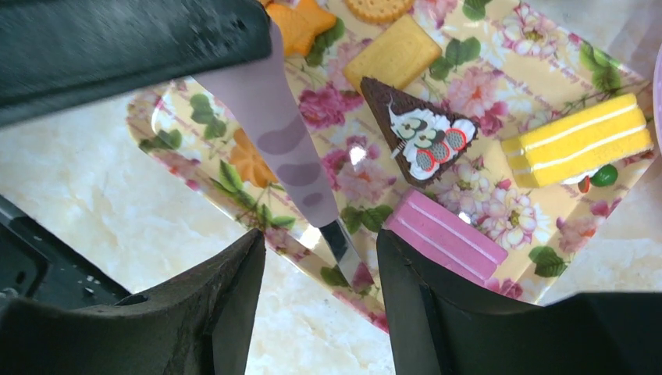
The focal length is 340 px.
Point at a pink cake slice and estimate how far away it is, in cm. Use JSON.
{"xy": [444, 238], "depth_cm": 19.6}
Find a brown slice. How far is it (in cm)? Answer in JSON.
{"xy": [378, 91], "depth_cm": 18.5}
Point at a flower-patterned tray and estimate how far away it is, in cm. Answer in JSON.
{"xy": [517, 73], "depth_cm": 21.3}
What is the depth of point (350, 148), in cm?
22.7
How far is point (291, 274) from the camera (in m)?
0.24
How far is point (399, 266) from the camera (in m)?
0.11
